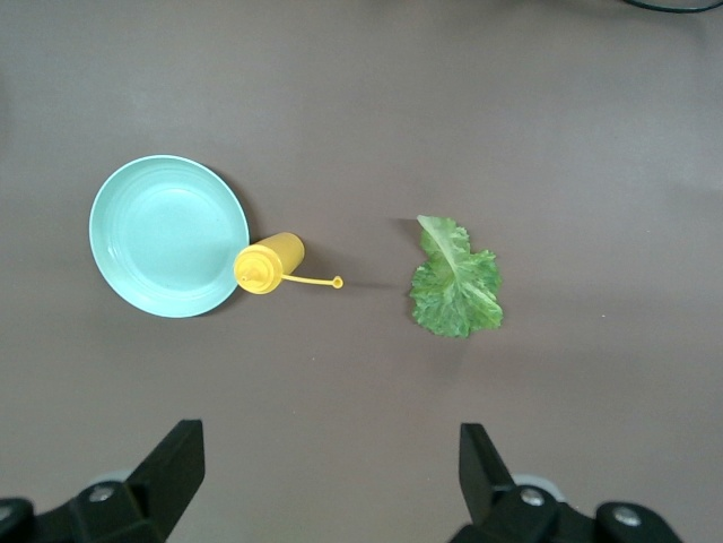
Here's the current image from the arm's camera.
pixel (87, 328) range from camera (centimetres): 58.4
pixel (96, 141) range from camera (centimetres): 53.6
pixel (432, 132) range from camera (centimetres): 52.0
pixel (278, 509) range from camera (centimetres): 62.9
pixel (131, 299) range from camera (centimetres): 54.9
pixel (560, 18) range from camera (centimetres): 49.2
